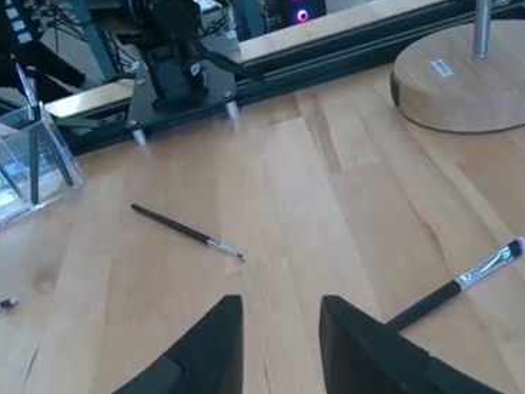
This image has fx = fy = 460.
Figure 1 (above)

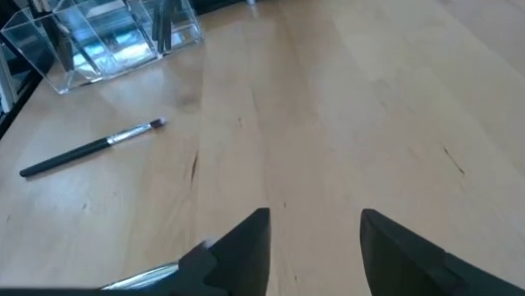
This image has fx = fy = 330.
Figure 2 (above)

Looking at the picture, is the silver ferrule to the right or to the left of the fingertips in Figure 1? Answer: right
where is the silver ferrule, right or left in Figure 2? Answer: left
